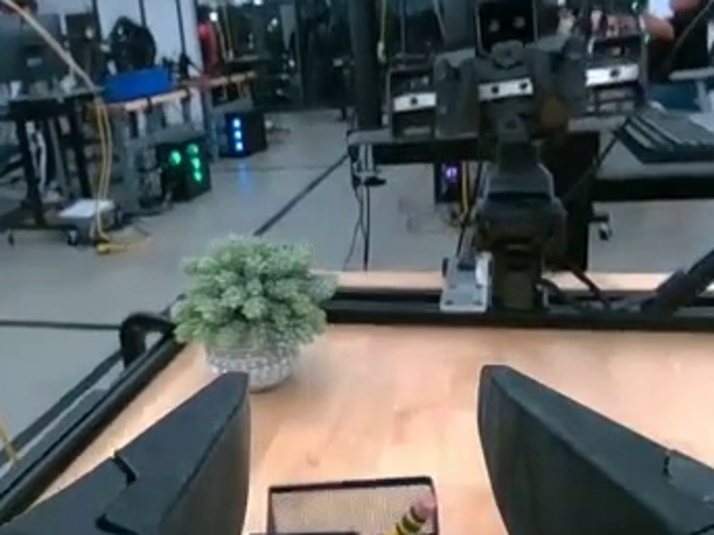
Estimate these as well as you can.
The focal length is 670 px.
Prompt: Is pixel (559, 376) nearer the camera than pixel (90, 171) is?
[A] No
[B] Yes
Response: [B]

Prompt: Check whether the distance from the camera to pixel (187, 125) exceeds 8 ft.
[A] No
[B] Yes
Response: [B]

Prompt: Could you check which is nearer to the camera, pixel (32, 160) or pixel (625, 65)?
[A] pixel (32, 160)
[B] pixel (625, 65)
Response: [B]

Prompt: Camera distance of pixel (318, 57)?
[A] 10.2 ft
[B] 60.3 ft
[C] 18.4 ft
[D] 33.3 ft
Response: [C]

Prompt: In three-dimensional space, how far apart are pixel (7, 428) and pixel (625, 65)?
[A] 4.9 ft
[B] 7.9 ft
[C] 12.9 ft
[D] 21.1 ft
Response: [B]

